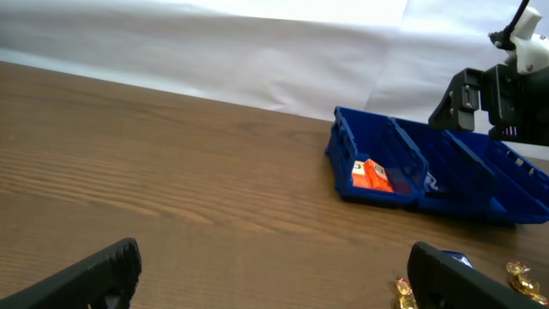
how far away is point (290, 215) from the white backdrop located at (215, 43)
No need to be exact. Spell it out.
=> thirty-eight centimetres
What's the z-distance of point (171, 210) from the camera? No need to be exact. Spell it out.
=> thirty-three centimetres
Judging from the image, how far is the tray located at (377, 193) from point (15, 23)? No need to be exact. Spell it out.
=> seventy-five centimetres
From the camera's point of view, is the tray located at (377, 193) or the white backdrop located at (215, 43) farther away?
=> the white backdrop
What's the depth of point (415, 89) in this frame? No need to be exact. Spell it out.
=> fifty-eight centimetres
